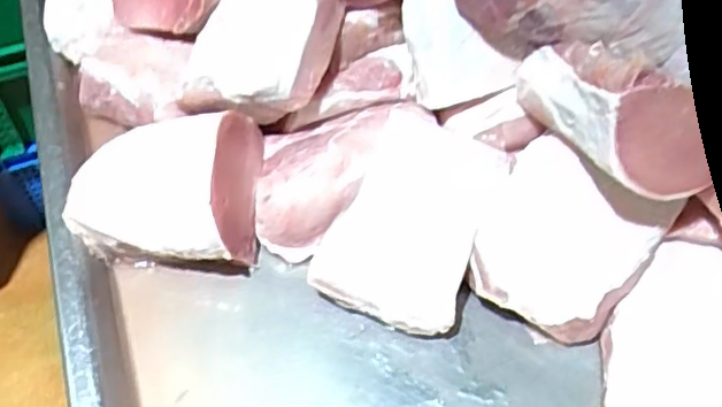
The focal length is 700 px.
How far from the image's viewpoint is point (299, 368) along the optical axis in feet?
1.838

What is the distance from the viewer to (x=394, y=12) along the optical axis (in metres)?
0.655

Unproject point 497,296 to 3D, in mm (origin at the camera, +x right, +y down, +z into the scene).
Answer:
(108, 73, 555)

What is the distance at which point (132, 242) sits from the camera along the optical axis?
23.04 inches

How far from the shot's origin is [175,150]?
1.948 ft

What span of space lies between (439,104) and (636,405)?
0.297 metres

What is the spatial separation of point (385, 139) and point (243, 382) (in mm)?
235

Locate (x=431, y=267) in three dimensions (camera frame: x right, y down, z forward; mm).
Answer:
(56, 51, 558)

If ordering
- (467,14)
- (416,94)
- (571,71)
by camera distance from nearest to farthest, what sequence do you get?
(571,71) → (467,14) → (416,94)

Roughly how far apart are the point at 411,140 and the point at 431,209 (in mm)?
65

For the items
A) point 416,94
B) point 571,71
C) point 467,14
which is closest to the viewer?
point 571,71

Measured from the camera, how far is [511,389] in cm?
54.6

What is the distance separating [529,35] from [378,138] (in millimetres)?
152

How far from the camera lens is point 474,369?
0.559m

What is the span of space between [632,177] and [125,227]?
1.314 feet

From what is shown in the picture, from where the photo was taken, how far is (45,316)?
5.064ft

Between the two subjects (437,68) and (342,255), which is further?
(437,68)

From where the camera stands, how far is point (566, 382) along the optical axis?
0.551m

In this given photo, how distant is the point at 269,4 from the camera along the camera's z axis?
650 mm

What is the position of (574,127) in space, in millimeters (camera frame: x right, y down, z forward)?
(162, -58, 531)

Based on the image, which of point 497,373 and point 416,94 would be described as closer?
point 497,373

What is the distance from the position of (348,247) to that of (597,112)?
0.713ft
